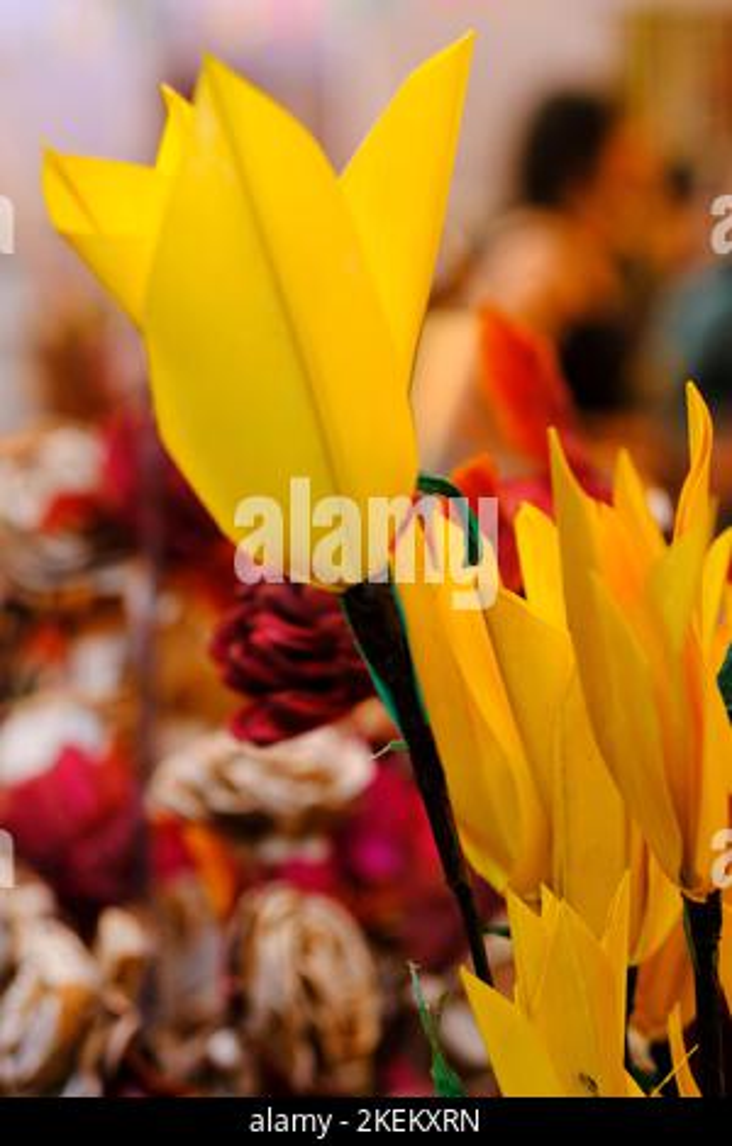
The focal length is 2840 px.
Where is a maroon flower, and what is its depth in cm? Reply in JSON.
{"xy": [289, 661], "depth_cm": 94.2}
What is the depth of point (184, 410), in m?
0.801
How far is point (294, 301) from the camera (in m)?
0.787
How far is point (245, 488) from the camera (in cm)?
80.4
